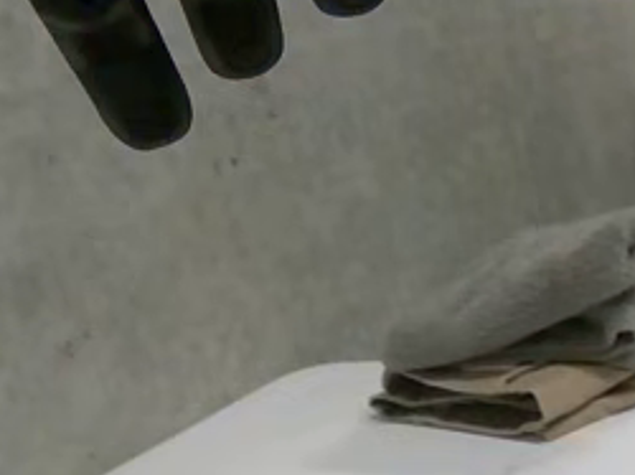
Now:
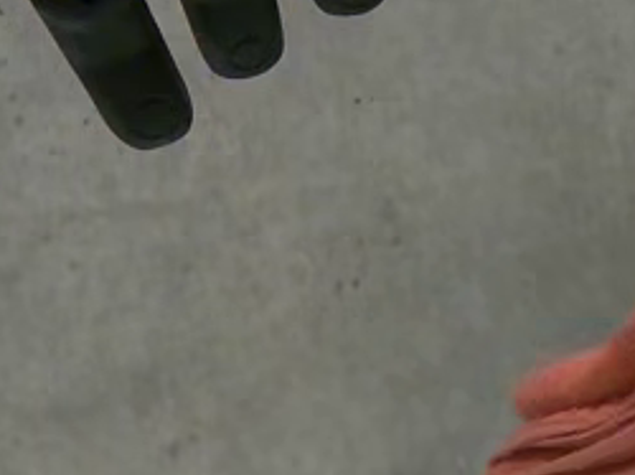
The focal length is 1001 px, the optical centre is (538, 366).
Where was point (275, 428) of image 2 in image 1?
[170, 317]
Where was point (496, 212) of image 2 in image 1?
[374, 77]
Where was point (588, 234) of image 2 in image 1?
[471, 94]
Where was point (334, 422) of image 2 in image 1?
[230, 306]
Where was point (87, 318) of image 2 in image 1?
out of view
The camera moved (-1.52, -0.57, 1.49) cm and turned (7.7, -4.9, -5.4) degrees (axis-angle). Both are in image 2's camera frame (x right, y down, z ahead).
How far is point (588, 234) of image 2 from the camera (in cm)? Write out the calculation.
In image 1: (471, 94)
Lens distortion: small
With the camera's turn undone = (471, 94) rotated by (-7.7, 4.9, 5.4) degrees = (576, 233)
Shift in x = 576 - 588 = -12 px
Pixels from centre = 576 - 538 = 38 px
Depth = (focal length * move right - pixels from centre * move ahead) / shift = (1001 * (-1.52) - 38 * 1.49) / (-12) = (-1521.52 - 56.62) / (-12) = -1578.14 / (-12) = 131.5 cm
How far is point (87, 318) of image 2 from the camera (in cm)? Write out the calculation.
In image 1: out of view, so can't triangulate
Estimated depth: about 74.4 cm
